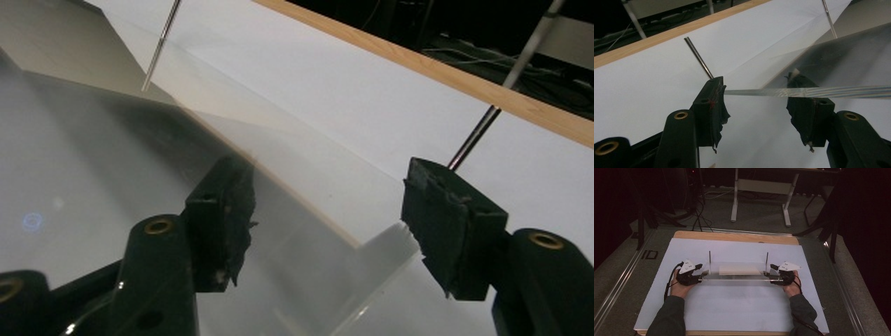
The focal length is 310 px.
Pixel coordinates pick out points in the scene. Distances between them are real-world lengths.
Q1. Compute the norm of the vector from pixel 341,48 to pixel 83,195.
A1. 29.1 centimeters

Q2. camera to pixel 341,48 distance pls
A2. 35.1 centimeters

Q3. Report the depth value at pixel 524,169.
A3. 21.9 centimeters

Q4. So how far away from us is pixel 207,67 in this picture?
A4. 30.6 centimeters

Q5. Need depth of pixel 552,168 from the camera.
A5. 22.1 centimeters

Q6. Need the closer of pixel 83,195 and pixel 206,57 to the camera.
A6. pixel 83,195

